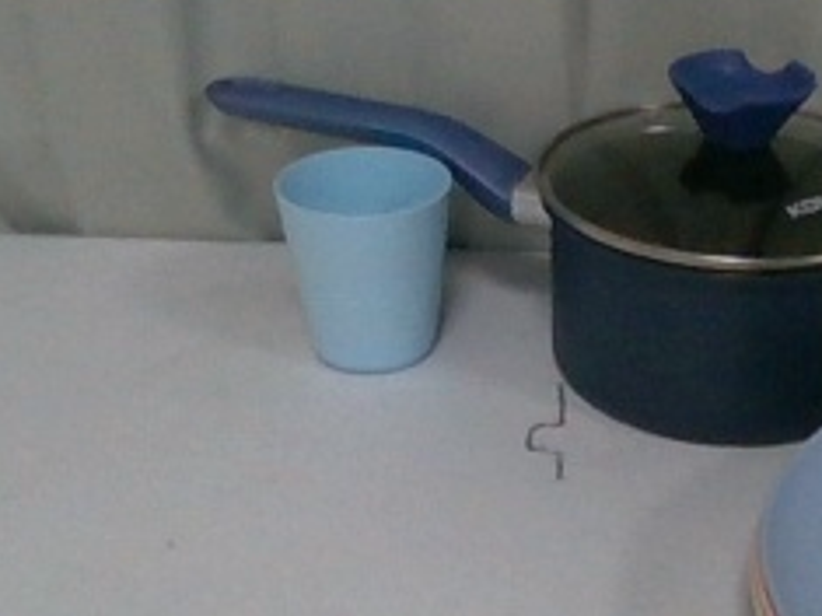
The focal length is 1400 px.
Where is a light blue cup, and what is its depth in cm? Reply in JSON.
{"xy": [358, 208], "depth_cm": 63.6}
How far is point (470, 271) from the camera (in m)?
0.718
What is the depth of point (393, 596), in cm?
49.8
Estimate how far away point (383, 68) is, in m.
0.657
